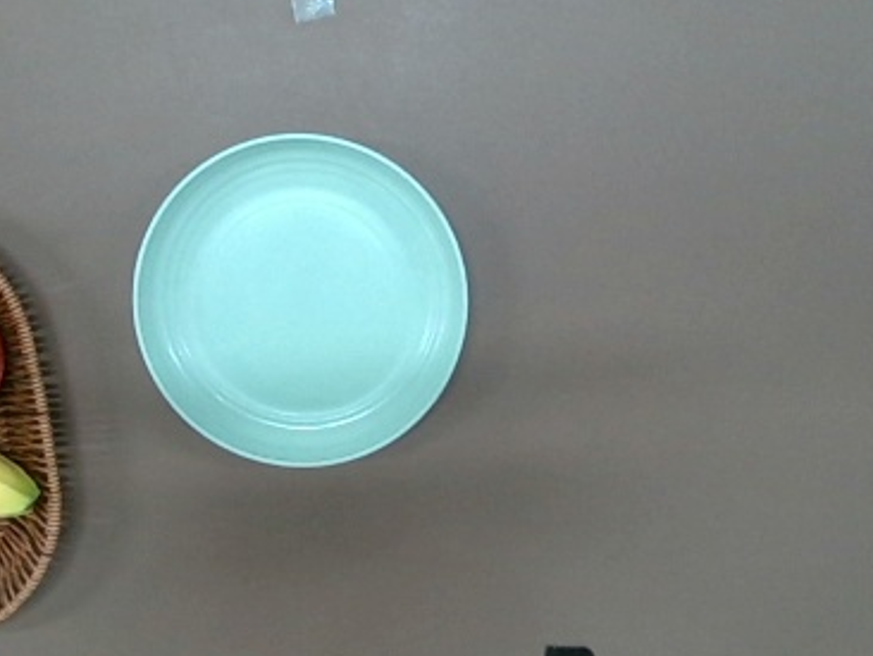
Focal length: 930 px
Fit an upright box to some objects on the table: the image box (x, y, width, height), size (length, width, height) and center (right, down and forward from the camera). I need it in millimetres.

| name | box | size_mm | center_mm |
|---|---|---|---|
| turquoise plate | [134, 134, 334, 334] | [194, 193, 20] | [-81, -16, 554] |

